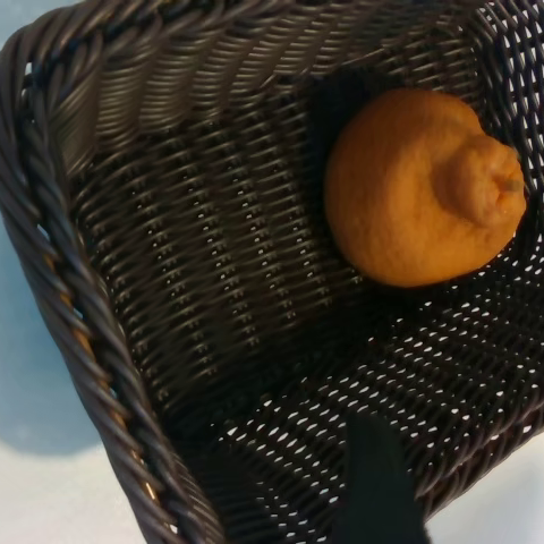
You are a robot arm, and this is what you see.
Would swinging the camera right bring the orange at column 426, row 203 closer to the middle of the image? Answer: yes
The orange at column 426, row 203 sits toward which compass direction, west or east, if this photo was taken with the camera level and looking north? Answer: east
